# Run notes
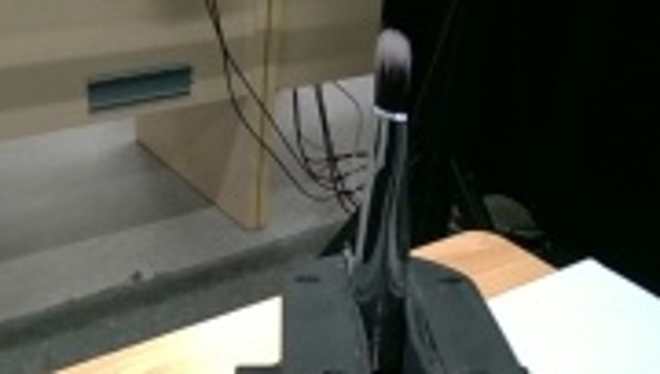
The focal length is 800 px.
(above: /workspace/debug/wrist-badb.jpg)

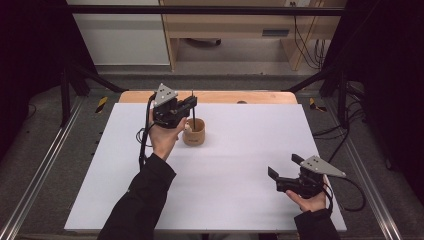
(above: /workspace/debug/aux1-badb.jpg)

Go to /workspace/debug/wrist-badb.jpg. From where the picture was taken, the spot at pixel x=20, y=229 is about 1.74 m away.
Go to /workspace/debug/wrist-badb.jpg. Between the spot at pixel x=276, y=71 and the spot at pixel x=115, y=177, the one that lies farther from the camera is the spot at pixel x=115, y=177.
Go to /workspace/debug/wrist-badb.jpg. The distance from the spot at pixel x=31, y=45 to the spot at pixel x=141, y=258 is 0.52 m.
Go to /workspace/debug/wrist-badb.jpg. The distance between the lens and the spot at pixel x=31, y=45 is 1.36 m.
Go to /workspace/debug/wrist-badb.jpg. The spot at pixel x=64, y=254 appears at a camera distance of 1.67 m.
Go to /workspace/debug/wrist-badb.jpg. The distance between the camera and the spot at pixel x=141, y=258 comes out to 1.69 m.
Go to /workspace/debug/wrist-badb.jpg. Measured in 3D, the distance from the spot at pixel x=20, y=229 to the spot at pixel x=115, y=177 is 0.33 m.
